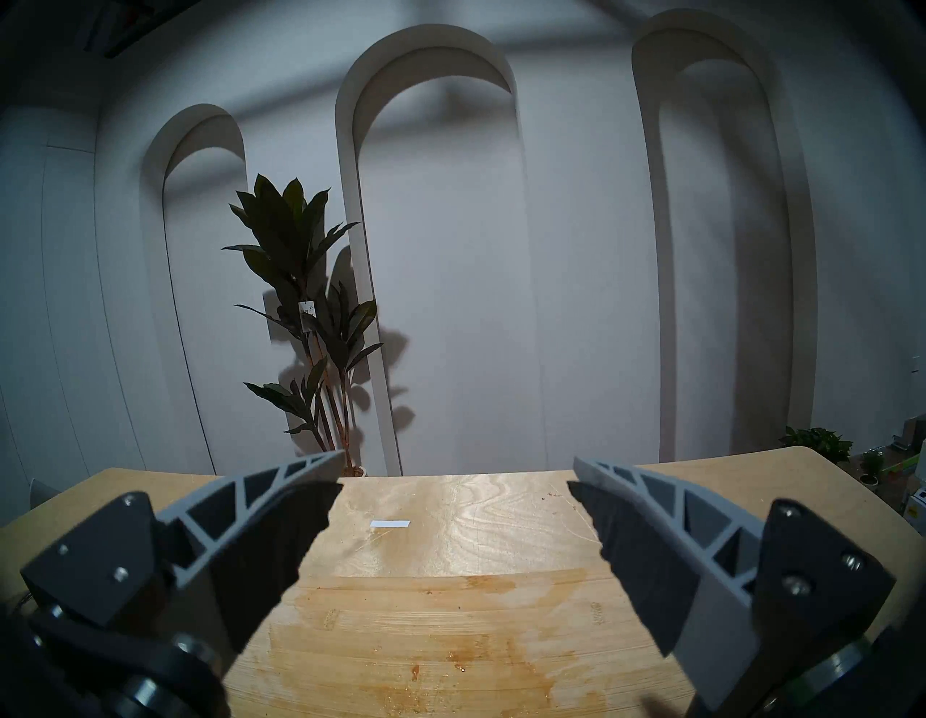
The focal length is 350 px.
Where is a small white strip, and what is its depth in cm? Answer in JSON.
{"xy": [390, 524], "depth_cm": 37.5}
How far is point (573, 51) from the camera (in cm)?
125.8
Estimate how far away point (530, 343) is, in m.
1.697
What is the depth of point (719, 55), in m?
1.300
